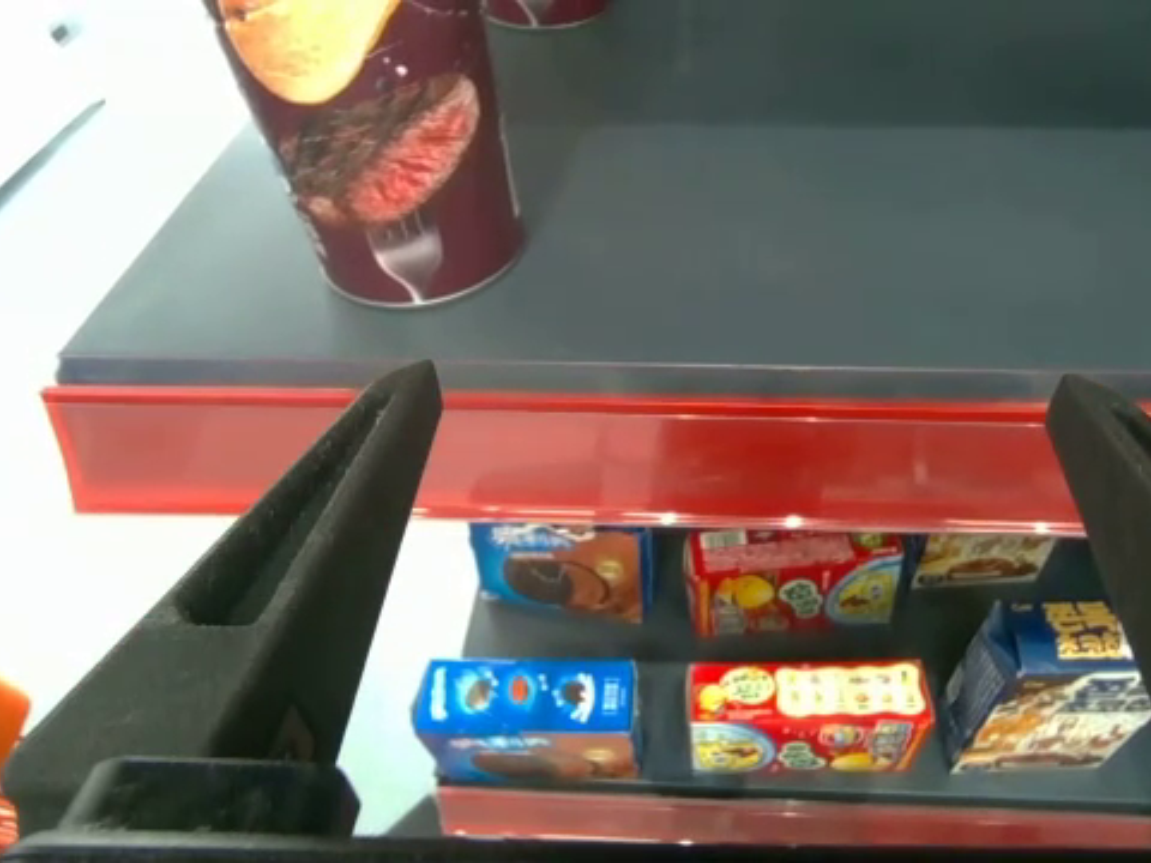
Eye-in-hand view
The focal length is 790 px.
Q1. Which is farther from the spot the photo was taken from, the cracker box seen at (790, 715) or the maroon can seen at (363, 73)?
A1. cracker box

